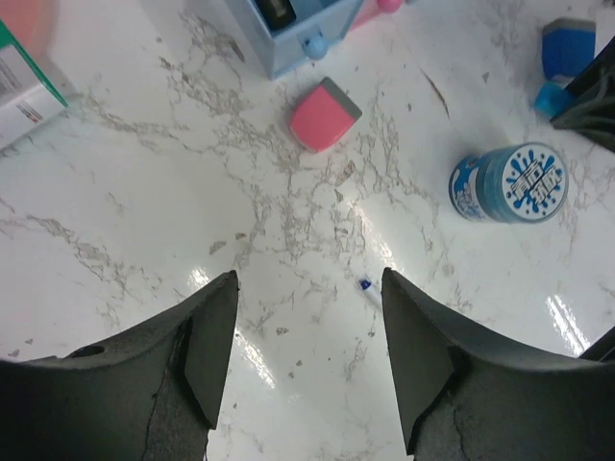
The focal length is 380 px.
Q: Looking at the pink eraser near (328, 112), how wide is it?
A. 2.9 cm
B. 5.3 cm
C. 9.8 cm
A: B
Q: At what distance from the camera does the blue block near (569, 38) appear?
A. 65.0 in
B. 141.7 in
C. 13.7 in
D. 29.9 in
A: C
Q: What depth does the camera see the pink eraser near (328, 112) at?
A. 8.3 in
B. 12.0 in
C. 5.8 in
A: B
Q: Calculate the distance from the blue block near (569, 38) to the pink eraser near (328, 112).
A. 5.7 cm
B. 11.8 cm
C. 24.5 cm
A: C
